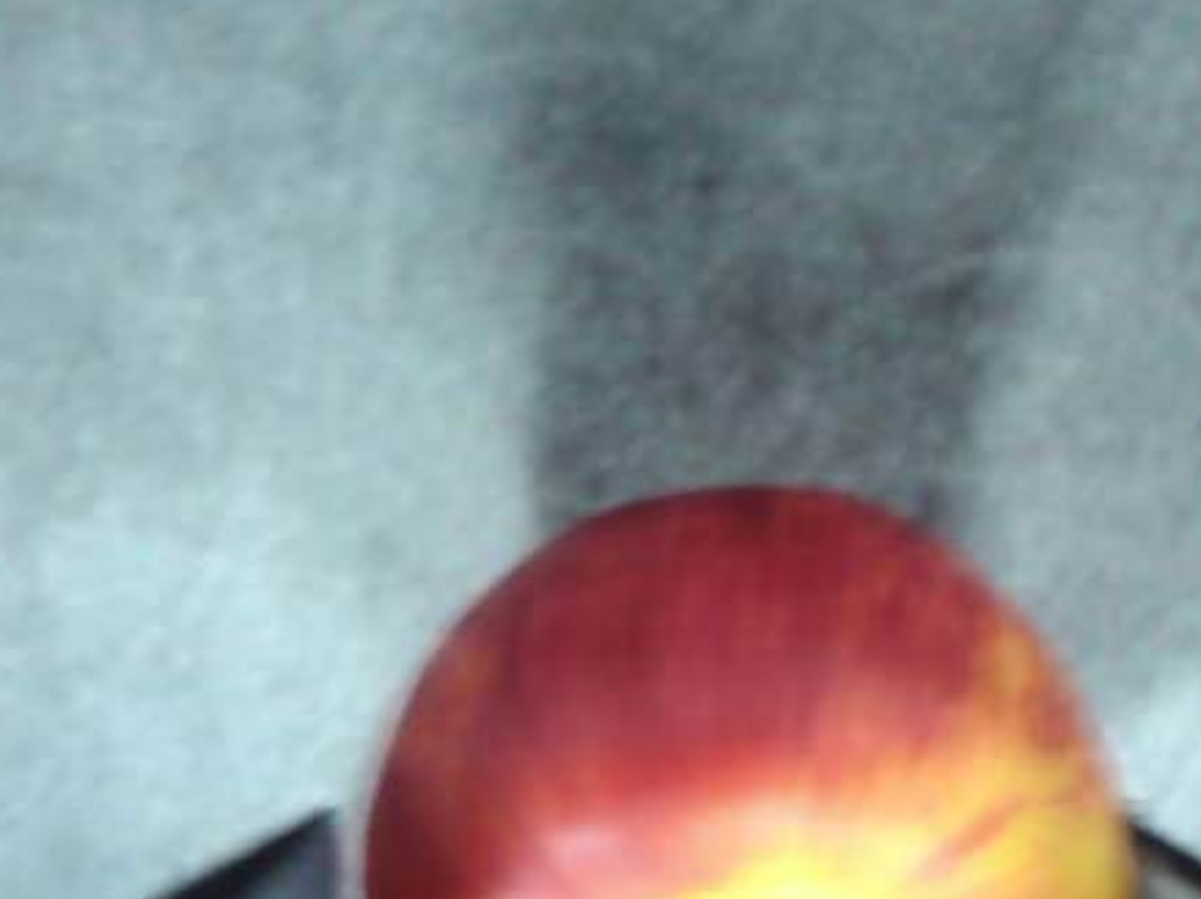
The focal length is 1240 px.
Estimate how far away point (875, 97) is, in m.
0.130
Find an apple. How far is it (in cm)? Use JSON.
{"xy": [748, 839], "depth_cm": 9.4}
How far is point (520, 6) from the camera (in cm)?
12.9
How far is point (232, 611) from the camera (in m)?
0.166
